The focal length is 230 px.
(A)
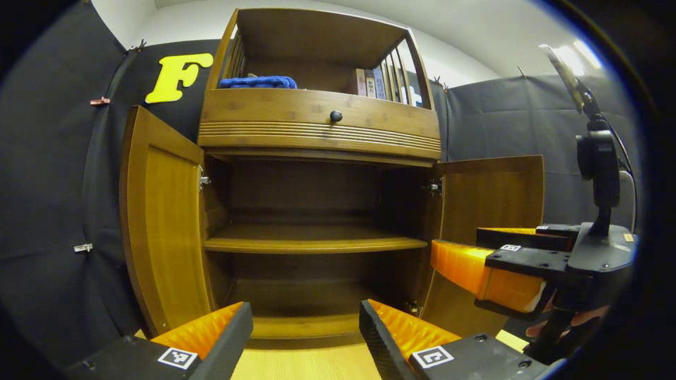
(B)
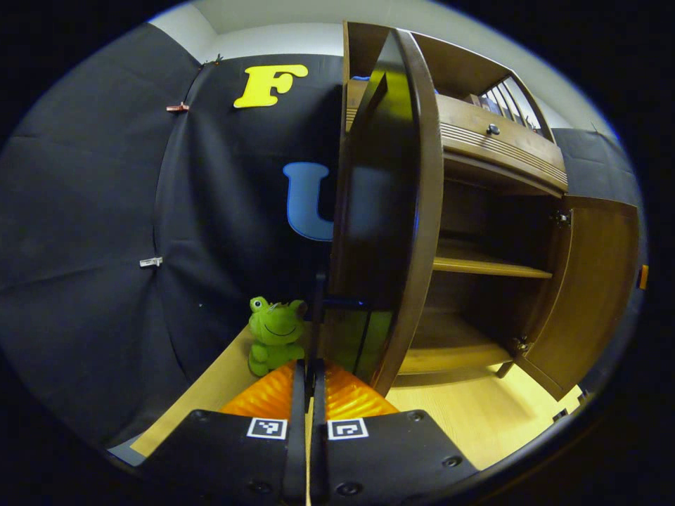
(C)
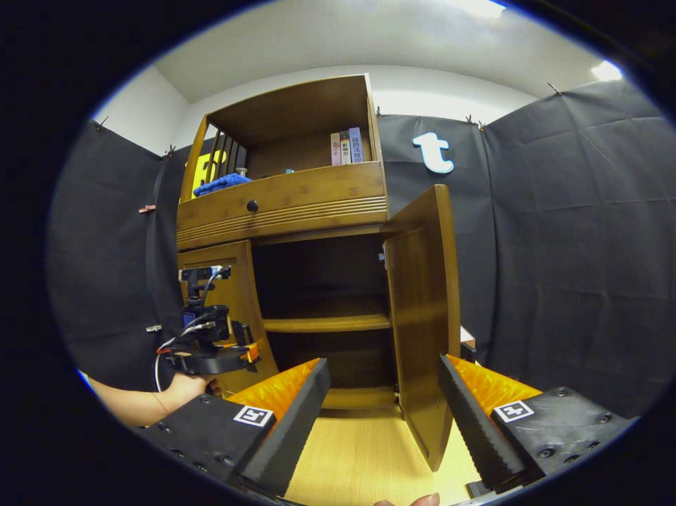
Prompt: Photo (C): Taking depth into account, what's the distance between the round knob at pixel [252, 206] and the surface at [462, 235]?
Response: 92.8 centimeters

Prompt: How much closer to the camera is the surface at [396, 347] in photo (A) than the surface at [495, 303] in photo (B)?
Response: 52.3 centimeters

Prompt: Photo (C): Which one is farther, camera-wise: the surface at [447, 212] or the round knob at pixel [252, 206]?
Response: the round knob at pixel [252, 206]

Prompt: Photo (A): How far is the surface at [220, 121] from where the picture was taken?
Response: 39.3 centimeters

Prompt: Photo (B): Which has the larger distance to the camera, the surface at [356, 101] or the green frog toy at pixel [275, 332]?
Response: the green frog toy at pixel [275, 332]

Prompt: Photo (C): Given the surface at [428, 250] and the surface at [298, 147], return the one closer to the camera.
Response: the surface at [428, 250]

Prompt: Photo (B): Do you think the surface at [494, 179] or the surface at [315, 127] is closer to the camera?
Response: the surface at [494, 179]

